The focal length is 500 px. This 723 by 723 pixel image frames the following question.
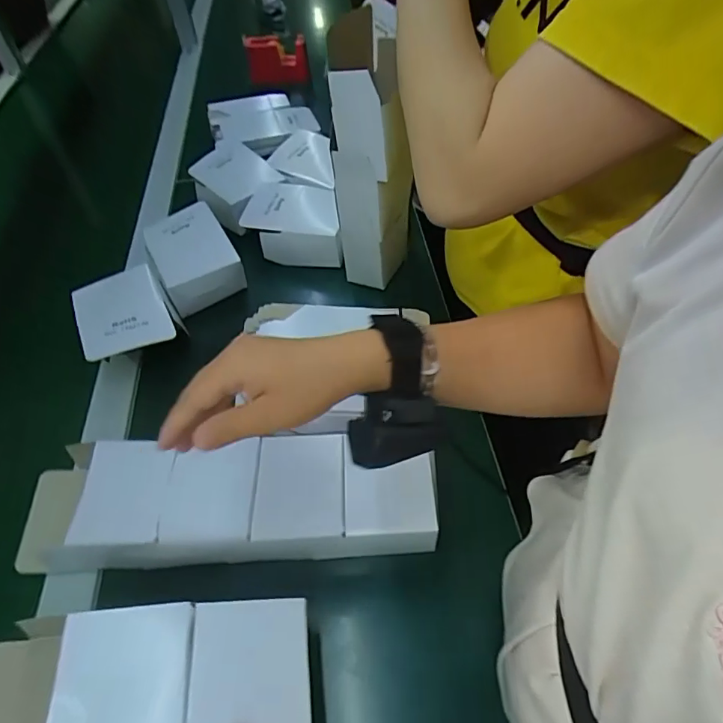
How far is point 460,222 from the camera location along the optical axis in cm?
37.3

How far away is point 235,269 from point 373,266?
185mm

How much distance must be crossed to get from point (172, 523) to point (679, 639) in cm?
38.8

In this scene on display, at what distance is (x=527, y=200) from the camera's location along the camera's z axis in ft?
1.170

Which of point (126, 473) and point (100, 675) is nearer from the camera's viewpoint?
point (100, 675)

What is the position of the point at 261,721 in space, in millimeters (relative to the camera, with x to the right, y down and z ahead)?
(-67, 242, 338)

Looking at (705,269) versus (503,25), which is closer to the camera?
(705,269)

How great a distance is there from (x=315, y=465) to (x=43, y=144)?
153.7cm

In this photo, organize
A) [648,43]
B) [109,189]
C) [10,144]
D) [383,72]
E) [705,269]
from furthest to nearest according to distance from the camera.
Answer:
[109,189] > [10,144] > [383,72] > [648,43] > [705,269]

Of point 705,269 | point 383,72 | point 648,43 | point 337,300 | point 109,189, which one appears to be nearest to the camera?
point 705,269

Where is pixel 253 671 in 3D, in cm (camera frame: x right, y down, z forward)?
(-7.6, 21.9, 35.5)

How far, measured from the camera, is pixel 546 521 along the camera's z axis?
15.05 inches

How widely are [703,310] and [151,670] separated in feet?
1.267

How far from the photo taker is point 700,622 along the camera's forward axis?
179 millimetres

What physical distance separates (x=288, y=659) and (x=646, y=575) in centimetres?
26.6

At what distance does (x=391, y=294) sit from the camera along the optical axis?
84.1 cm

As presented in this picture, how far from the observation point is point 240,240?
751 millimetres

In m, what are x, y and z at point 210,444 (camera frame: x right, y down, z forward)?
(-0.089, 0.049, 0.298)

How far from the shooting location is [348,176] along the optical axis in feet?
1.927

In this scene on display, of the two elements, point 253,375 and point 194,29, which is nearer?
point 253,375

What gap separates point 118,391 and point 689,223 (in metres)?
0.583

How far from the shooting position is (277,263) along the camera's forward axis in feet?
2.433

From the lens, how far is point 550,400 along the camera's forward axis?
35.2 cm
